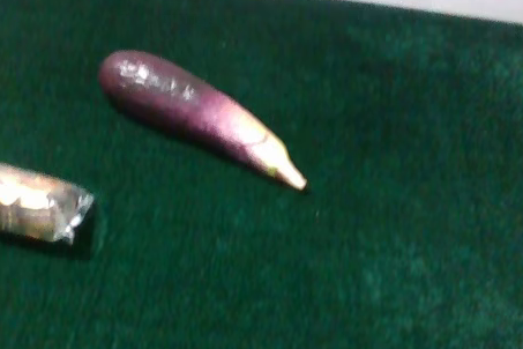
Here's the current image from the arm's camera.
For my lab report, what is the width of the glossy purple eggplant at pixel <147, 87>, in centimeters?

about 4 cm

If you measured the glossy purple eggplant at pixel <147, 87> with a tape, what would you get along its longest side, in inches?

about 6 in

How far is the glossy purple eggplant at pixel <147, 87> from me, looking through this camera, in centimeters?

about 50 cm

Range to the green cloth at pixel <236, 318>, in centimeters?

about 42 cm

